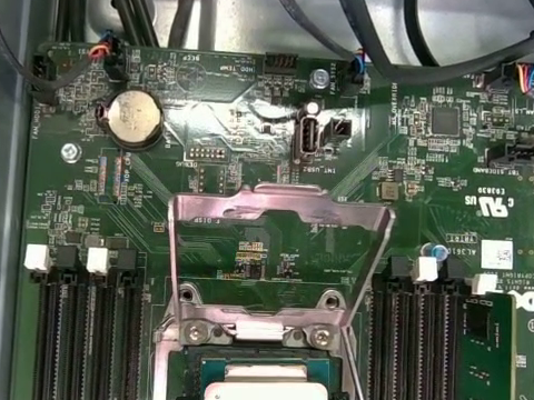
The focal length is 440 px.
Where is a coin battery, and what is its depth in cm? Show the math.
Pixel: (132, 115)
Edge pixels: (118, 91), (146, 148)
Size in pixels = sqrt((146 - 118)**2 + (148 - 91)**2) = 64 px
Actual size ~ 2.3 cm
Depth = focal length * actual size / size in pixels = 440 * 2.3 / 64 = 15.8 cm
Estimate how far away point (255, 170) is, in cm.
17.1
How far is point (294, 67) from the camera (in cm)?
17.2
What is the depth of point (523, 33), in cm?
19.5
